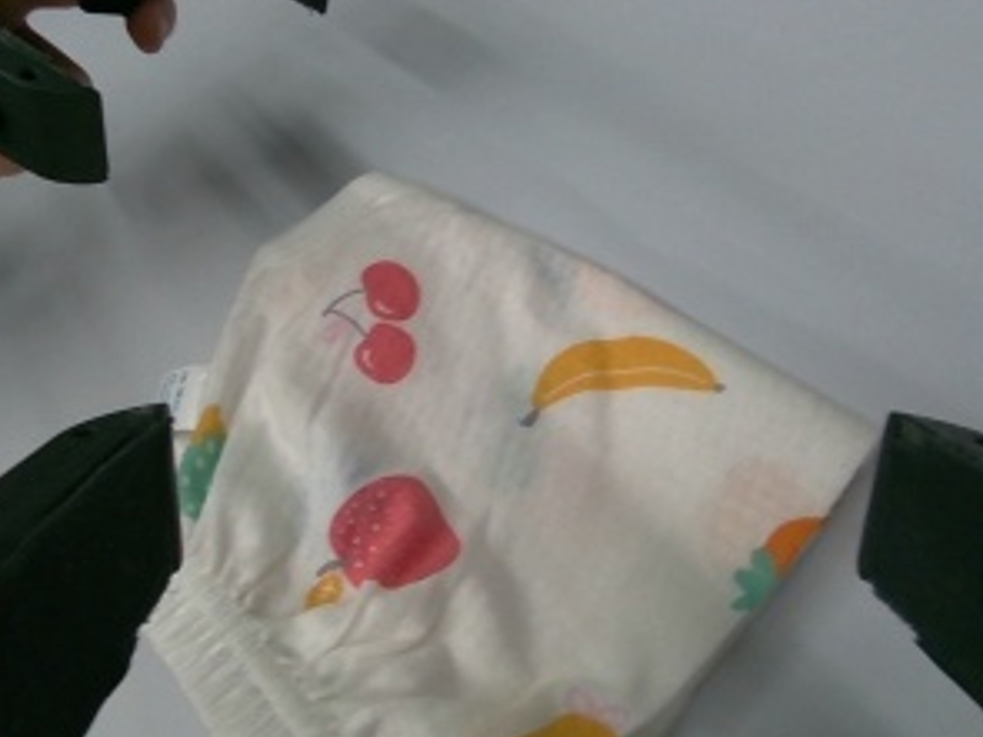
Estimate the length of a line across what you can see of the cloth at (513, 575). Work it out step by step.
Real size ~ 13.1 cm
Endpoints: (203, 396), (699, 683)
Apparent size = sqrt((699 - 203)**2 + (683 - 396)**2) = 573 px
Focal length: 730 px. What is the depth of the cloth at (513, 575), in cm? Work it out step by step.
Distance from the camera = focal length * real size / apparent size = 730 * 13.1 / 573 = 16.7 cm
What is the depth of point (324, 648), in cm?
15.9
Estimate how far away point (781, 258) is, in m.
0.178
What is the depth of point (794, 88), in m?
0.199
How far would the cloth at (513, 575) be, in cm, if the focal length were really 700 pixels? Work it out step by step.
Distance from the camera = focal length * real size / apparent size = 700 * 13.1 / 573 = 16.0 cm
